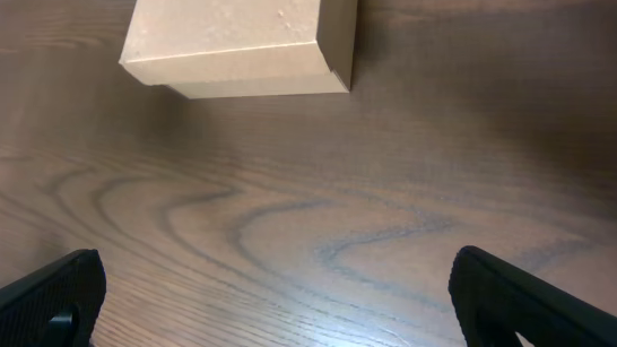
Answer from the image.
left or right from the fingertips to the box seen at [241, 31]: Left
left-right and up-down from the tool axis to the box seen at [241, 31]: 0.028 m left and 0.031 m up
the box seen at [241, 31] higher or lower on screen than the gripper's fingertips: Higher
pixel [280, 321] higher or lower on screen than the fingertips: Lower
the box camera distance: 0.287 m
